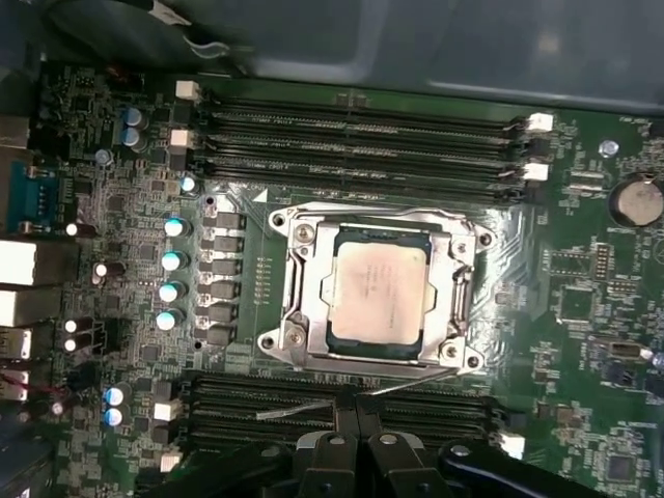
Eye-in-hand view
Prompt: I'm checking: the silvery cpu at [377, 288] further than 150 mm from the camera?
Response: Yes

Prompt: What's the length of the vector from the silvery cpu at [377, 288] to the green motherboard at [581, 301] in mm?
Response: About 97 mm

Prompt: How far back from the lens is the green motherboard at [581, 301] in mm?
Response: About 191 mm

Prompt: Find the distance between the spot at [459, 465] and the spot at [115, 182]. (in mm)
Response: About 180 mm

Prompt: The spot at [40, 104] is how far from the camera in mm?
Response: About 185 mm

